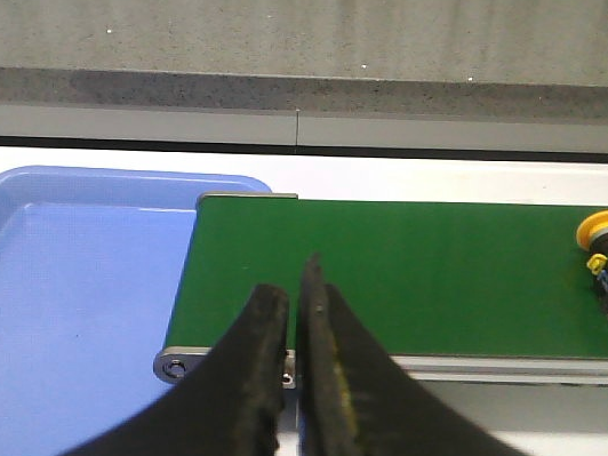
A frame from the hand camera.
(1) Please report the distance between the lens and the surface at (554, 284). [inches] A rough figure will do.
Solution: 15in
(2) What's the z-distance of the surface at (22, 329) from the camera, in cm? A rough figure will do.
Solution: 41cm
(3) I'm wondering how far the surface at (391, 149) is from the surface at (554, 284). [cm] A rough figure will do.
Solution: 28cm
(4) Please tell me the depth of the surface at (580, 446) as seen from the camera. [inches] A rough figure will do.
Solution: 14in
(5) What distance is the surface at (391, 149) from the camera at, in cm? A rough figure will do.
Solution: 62cm
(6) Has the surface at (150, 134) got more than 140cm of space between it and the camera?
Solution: no
